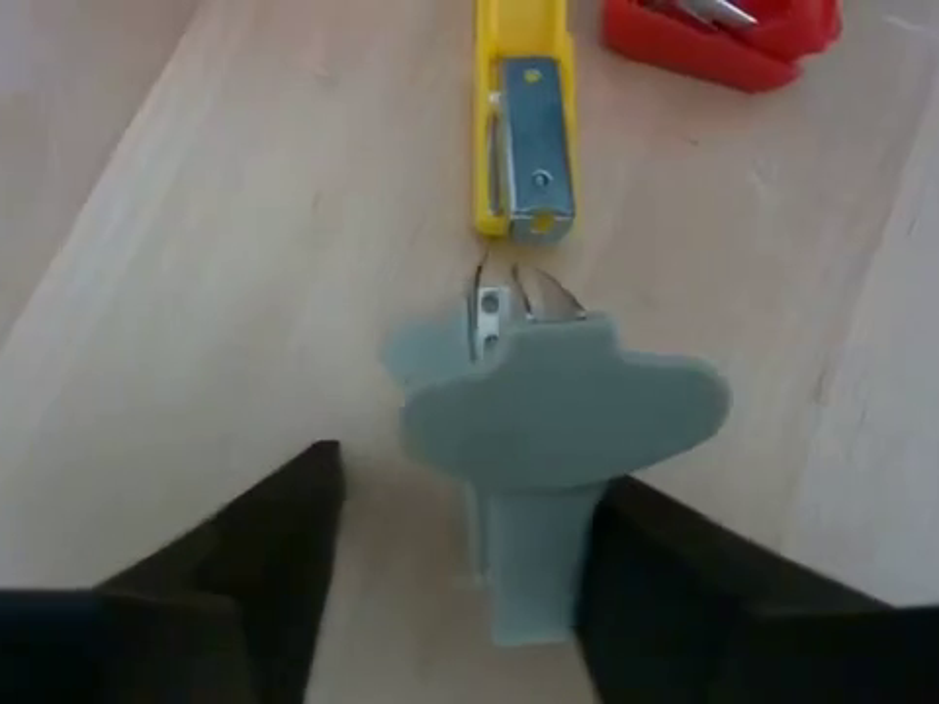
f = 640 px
The yellow stapler at (523, 118): offset from the fingertips, in the hand frame (centimetres)? Round it.
Answer: Right 1cm / up 6cm / forward 2cm
